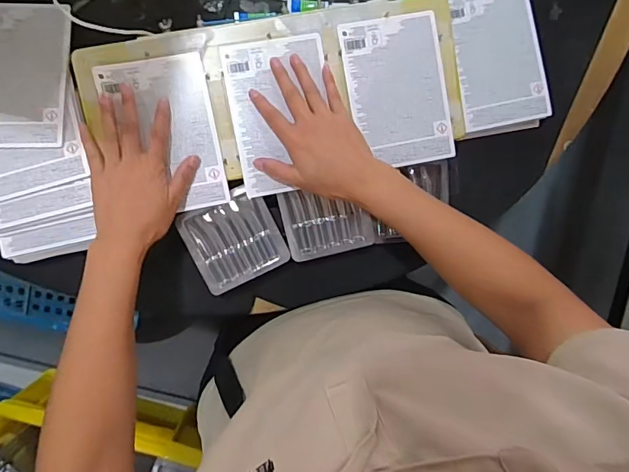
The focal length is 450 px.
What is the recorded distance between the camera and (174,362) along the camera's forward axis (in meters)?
1.057

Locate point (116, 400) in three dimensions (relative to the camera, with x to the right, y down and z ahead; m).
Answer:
(-0.175, 0.145, 0.396)

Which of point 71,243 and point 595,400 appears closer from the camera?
point 595,400

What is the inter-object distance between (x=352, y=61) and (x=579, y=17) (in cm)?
31.2

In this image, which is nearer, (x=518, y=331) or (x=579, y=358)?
(x=579, y=358)

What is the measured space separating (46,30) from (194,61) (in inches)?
6.68

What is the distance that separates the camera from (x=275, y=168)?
494 mm

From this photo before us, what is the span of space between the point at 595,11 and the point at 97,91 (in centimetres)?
61.7

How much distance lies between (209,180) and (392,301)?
0.833ft

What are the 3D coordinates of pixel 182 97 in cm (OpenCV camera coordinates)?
(-14.7, -15.4, 49.6)

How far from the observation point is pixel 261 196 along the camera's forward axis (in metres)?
0.517

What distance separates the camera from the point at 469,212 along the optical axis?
2.804ft

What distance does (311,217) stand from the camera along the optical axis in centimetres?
54.2

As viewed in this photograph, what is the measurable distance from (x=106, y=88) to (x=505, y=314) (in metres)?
0.466

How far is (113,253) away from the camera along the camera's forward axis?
0.438 meters

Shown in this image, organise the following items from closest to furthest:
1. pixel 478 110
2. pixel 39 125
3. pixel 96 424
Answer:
1. pixel 96 424
2. pixel 39 125
3. pixel 478 110

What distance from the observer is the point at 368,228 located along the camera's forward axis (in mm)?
544

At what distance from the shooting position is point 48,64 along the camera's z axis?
1.621 feet

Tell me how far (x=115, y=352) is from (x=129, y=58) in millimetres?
311

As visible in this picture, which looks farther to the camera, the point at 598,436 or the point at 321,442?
the point at 321,442

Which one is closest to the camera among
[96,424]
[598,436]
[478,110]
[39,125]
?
[598,436]

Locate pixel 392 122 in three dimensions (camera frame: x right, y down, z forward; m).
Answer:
(0.091, -0.132, 0.522)

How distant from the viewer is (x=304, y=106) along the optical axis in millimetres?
489
